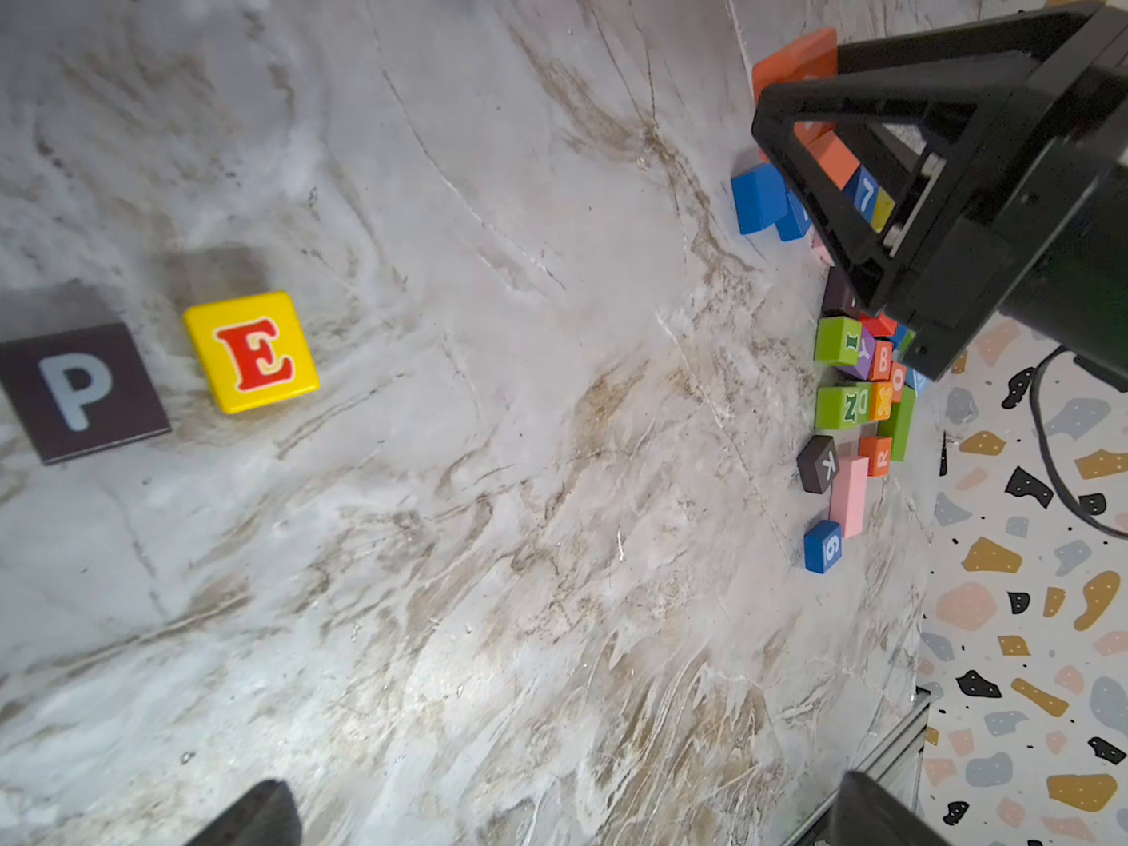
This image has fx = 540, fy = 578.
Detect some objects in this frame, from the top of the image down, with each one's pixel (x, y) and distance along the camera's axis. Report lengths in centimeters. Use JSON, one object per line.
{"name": "yellow letter block", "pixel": [253, 352], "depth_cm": 16.0}
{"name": "green letter block", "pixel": [844, 407], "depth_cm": 38.8}
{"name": "pink block", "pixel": [846, 507], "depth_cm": 42.5}
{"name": "blue block", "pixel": [823, 543], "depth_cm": 41.1}

